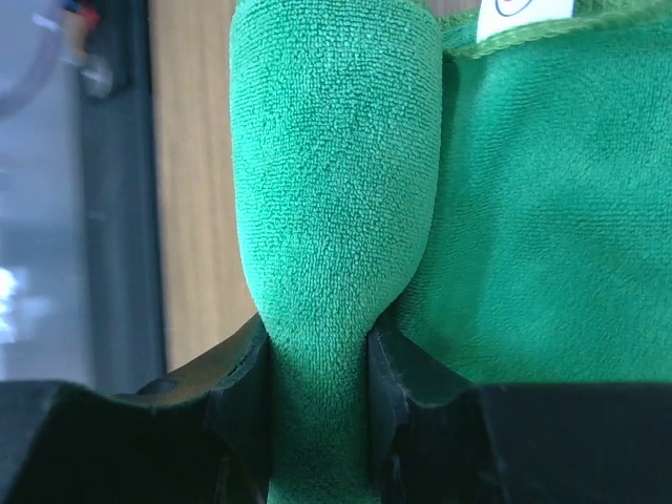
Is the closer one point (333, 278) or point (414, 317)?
point (333, 278)

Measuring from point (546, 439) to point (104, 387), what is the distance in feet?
1.282

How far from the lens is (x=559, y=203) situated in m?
0.116

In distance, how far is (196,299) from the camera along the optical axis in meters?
0.248

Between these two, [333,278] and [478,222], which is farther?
[478,222]

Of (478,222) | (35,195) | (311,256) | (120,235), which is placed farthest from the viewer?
(35,195)

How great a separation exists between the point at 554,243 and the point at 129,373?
31.0cm

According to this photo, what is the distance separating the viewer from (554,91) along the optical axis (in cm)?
11.6

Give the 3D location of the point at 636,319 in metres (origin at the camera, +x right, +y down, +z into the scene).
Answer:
(0.078, 0.017, 0.107)

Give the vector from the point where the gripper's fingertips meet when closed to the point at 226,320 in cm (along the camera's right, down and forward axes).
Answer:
(-5.7, 1.7, 8.1)

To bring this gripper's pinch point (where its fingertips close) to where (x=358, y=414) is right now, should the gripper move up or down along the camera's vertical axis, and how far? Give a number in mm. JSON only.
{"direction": "down", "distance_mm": 24}

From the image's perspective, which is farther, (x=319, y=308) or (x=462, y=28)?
(x=462, y=28)

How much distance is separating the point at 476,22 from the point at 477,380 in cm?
11.4

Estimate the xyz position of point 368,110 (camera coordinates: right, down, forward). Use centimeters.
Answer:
(0.8, -3.7, 10.7)

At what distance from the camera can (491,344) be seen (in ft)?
0.429

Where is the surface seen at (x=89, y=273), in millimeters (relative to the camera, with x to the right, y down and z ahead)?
(-212, 16, 352)

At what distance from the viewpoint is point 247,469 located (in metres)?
0.075

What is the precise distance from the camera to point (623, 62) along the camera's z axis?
107 mm

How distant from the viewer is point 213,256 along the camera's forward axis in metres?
0.234

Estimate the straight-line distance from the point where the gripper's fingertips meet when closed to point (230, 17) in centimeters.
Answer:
16.4

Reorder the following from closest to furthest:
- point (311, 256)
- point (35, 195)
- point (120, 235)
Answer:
point (311, 256)
point (120, 235)
point (35, 195)

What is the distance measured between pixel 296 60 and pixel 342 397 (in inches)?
3.47

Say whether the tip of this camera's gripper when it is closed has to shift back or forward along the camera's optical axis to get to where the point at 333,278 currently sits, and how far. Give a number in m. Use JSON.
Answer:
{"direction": "back", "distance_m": 0.039}

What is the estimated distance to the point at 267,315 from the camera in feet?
0.376

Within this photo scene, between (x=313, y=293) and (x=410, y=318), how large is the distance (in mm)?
47

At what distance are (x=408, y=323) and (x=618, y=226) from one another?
68mm

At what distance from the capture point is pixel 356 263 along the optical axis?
11.1 cm
